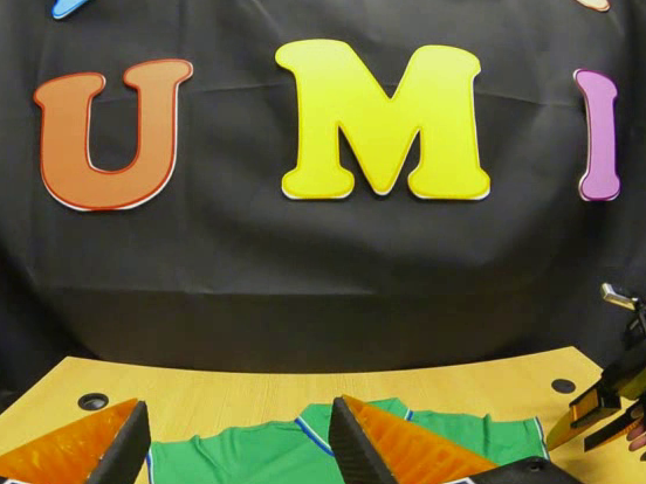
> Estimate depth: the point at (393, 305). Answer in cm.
60.9
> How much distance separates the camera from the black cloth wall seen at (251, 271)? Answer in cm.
57.4
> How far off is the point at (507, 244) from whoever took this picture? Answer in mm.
582
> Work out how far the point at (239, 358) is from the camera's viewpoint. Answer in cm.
61.2
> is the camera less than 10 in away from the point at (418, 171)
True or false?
false
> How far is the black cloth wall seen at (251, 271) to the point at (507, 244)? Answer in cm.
43.0
